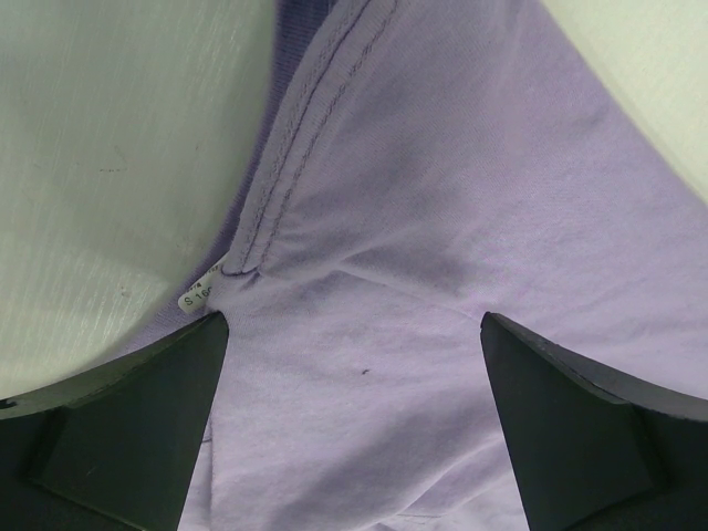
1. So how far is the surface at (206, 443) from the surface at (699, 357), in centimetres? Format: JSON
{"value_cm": 28.3}
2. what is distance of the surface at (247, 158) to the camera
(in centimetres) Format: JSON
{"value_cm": 12.9}
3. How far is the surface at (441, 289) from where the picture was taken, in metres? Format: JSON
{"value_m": 0.176}
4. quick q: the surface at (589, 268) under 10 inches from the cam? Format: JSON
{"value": true}
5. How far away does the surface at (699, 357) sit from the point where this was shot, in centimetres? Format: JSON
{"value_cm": 25.7}
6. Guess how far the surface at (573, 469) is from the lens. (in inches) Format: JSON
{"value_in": 3.4}
